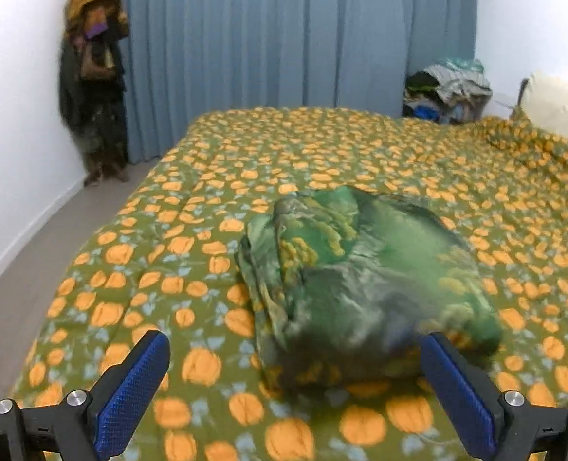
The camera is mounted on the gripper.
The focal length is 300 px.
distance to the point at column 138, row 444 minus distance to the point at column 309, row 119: -108.7 cm
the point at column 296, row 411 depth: 24.2 cm
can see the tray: no
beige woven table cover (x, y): no beige woven table cover in this image
